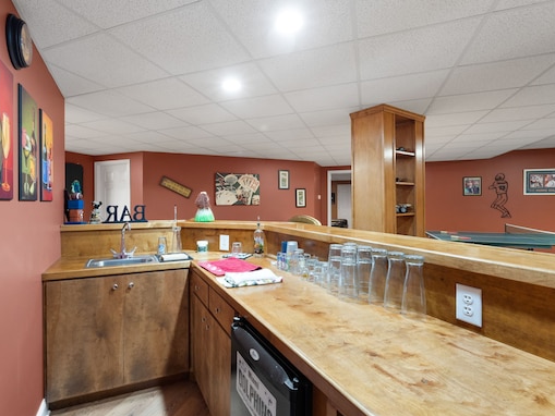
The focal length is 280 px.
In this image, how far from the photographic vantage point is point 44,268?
66.4 inches

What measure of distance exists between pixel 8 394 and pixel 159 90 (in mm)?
2290

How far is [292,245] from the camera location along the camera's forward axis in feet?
6.20

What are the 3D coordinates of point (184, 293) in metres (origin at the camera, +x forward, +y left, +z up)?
(2.07, 0.71, -0.65)

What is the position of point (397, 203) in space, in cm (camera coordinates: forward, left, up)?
(374, -150, 6)

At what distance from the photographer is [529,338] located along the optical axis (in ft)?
2.85

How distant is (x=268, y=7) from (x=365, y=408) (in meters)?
1.72

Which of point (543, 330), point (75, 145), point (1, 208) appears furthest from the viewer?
point (75, 145)

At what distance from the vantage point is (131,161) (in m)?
5.23

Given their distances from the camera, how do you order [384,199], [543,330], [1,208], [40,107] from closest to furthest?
[543,330], [1,208], [40,107], [384,199]

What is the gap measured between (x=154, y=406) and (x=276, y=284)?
1.26m

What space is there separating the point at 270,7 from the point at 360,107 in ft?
6.23

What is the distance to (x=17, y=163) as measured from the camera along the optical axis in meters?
1.28

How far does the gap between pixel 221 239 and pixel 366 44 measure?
1.86m

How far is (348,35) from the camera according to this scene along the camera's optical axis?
1.77 metres

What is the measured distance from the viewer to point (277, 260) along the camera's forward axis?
194 cm

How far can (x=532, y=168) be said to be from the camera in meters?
6.06

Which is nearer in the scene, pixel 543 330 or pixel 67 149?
pixel 543 330

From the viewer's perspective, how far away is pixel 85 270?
1.76 m

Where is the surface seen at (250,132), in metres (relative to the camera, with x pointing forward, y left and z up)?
(4.05, 0.41, 1.10)

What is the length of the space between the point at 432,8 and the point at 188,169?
479cm

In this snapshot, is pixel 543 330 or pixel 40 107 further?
pixel 40 107

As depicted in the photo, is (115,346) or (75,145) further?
(75,145)
